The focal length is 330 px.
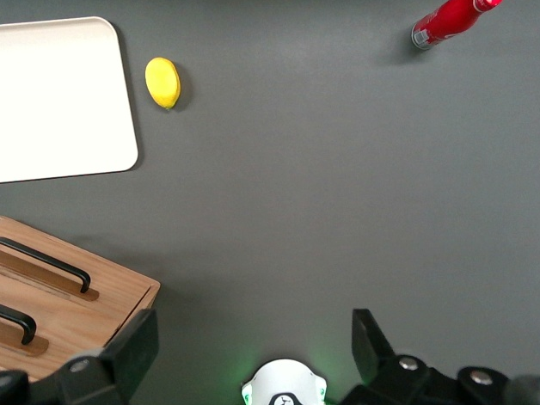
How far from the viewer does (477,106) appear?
630 millimetres

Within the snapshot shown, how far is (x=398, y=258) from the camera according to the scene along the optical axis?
698mm

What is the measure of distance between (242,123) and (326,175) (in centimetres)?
19.2

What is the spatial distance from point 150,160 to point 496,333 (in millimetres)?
846

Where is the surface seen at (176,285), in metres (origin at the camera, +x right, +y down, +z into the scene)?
(-0.197, 0.176, 0.700)

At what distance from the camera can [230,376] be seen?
753 millimetres

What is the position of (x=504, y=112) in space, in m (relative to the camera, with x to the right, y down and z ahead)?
(0.456, -0.176, 0.634)

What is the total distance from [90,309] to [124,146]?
0.295 metres

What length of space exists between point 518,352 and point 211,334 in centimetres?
71.1

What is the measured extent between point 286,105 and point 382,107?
0.598ft

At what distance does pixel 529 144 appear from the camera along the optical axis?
0.650 m

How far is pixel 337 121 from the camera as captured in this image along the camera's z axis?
0.630 meters

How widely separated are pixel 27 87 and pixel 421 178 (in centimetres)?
76.5

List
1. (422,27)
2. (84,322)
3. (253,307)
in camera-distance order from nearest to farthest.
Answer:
1. (84,322)
2. (422,27)
3. (253,307)

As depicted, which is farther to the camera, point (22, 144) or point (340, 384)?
point (340, 384)

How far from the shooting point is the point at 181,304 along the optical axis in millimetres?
710

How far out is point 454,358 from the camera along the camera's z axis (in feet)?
2.491

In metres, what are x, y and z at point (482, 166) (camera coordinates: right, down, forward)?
(0.428, -0.073, 0.657)

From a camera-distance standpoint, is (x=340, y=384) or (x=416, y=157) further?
(x=340, y=384)

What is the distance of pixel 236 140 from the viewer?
24.95 inches

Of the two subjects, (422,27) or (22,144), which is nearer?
(422,27)

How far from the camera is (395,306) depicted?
0.724 meters

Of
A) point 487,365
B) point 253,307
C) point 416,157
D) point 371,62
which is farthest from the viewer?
point 487,365
